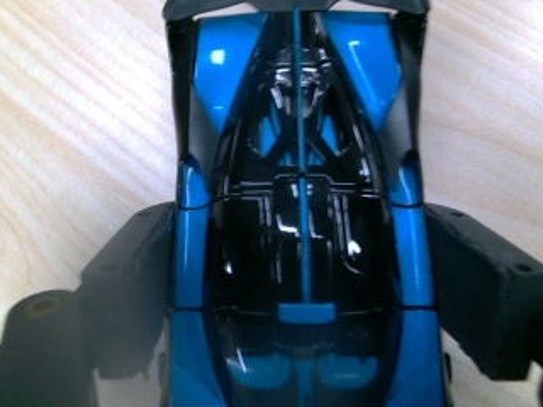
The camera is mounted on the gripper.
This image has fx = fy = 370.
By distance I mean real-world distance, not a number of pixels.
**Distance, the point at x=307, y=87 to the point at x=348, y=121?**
About 11mm apart.

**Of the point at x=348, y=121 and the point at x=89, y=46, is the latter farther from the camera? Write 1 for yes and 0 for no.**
1

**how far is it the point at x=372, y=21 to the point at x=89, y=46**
It's about 101mm.

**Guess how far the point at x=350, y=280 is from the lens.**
I'd say 73mm.

